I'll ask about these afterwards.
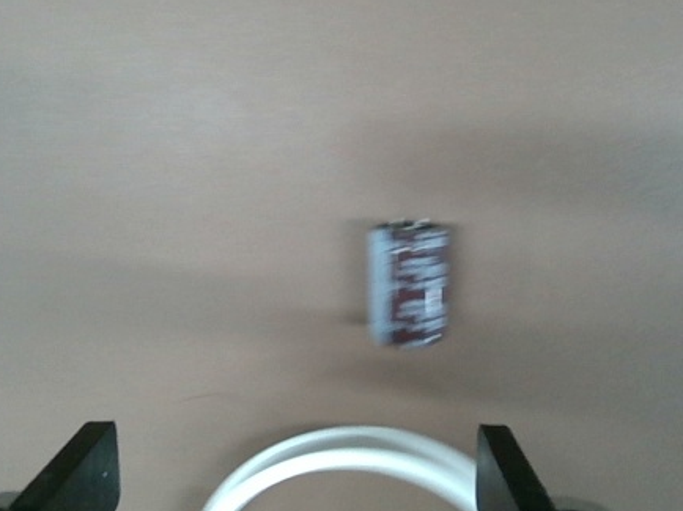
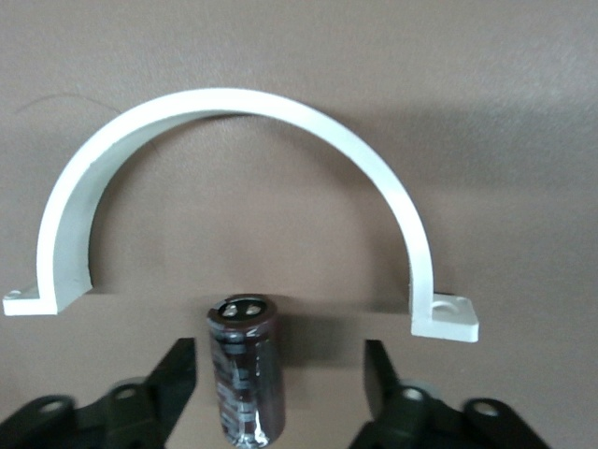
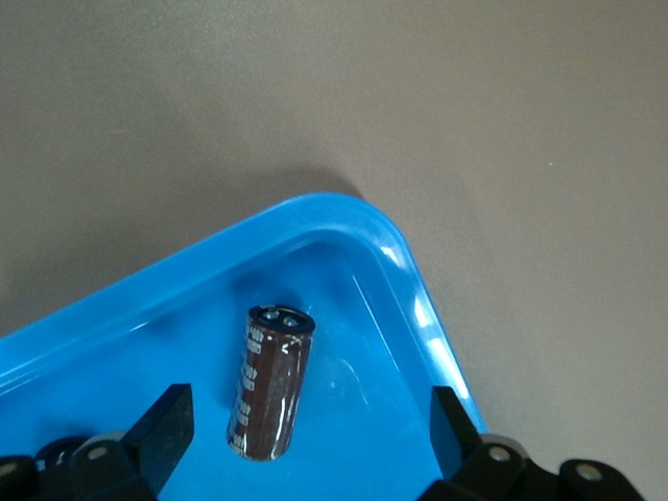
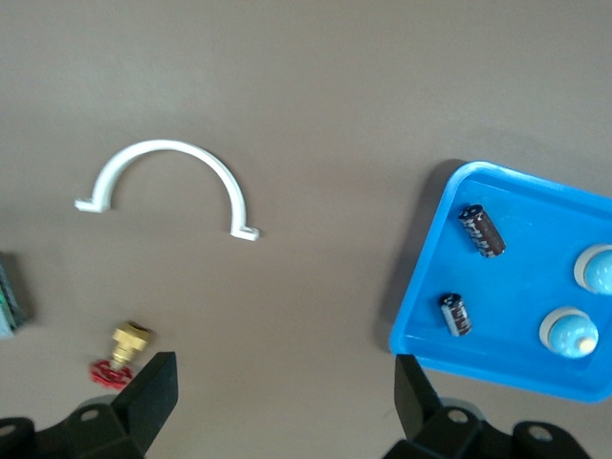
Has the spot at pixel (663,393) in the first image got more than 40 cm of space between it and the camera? no
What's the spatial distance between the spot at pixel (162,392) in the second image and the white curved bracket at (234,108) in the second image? 10.0 cm
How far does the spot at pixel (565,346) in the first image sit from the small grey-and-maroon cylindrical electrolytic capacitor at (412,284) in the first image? 7.8 cm
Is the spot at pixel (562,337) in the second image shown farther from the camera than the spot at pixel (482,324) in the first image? no
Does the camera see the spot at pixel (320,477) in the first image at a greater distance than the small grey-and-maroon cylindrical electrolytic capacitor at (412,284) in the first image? yes
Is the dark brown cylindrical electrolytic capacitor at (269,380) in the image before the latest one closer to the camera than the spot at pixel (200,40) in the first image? yes
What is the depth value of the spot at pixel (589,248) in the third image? 19.7 cm
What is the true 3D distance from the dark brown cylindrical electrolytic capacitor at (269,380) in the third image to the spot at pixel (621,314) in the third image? 18.2 cm
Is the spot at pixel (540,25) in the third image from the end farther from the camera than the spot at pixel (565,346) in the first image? no
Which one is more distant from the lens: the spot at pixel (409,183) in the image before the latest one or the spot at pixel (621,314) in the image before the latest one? the spot at pixel (621,314) in the image before the latest one
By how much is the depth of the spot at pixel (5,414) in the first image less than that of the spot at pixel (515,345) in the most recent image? 20.8 cm
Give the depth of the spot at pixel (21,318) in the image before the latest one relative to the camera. 17.6 cm
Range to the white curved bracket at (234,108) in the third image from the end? 12.6 cm
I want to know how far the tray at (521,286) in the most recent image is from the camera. 48.2 cm
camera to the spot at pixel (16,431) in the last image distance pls 9.6 cm
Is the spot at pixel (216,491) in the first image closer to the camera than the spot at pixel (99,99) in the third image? no
